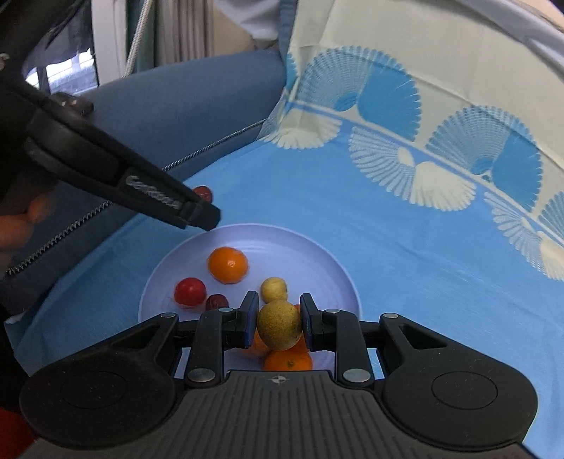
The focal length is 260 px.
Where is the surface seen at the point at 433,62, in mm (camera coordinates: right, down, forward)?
(290, -330, 354)

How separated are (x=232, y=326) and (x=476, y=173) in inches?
21.05

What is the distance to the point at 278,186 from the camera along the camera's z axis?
0.387 meters

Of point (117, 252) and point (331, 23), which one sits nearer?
point (117, 252)

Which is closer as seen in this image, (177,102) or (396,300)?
(396,300)

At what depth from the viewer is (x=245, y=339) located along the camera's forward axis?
9.7 cm

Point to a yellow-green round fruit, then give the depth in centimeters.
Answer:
(279, 325), 12.1 centimeters

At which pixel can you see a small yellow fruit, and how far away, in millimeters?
(274, 288), 233 millimeters

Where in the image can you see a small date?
(217, 302)

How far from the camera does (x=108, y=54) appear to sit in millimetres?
661

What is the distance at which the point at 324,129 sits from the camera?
0.508 meters

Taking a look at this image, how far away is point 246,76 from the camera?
1.376 ft

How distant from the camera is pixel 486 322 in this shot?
0.750 ft

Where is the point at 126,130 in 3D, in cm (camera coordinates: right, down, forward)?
(-18.7, -12.9, 26.2)

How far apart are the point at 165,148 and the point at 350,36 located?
1.380 feet

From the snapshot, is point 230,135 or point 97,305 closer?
point 97,305

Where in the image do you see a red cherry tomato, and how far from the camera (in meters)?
[190, 291], 0.219 meters

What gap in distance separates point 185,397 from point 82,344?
0.759 ft

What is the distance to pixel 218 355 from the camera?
6.7cm

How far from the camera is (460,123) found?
15.08 inches

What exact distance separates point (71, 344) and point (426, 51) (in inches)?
27.08
